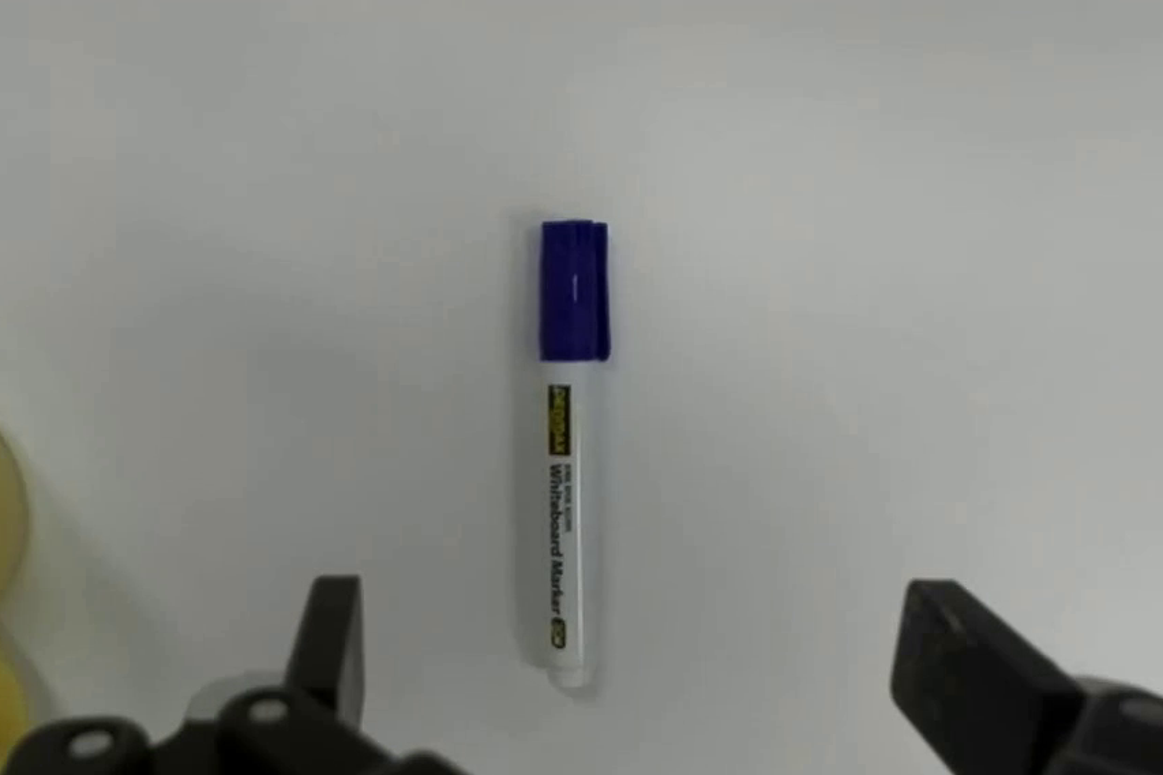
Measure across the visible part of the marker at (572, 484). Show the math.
Physical span ≈ 13.1 cm
Endpoints: (569, 688), (576, 221)
Span in the image = sqrt((576 - 569)^2 + (688 - 221)^2) = 467 px
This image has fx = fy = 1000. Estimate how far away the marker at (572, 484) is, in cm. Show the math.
Distance from the camera = focal length * physical span / span in the image = 1000 * 13.1 / 467 = 28.1 cm
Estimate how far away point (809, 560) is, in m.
0.30
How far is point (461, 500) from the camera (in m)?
0.29
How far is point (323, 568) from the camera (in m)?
0.29
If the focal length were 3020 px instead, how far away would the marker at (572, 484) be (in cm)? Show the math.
Distance from the camera = focal length * physical span / span in the image = 3020 * 13.1 / 467 = 84.7 cm
